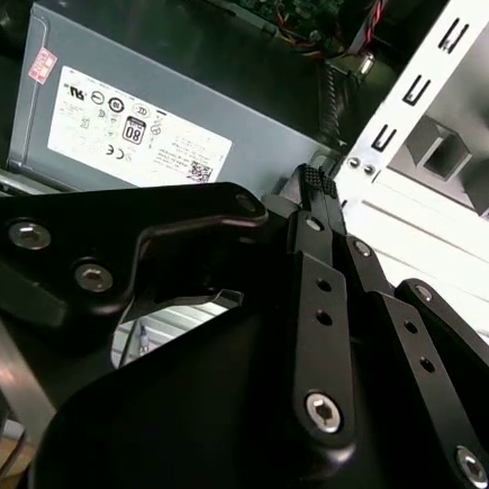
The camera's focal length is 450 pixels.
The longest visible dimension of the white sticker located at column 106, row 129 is 7.7 centimeters.
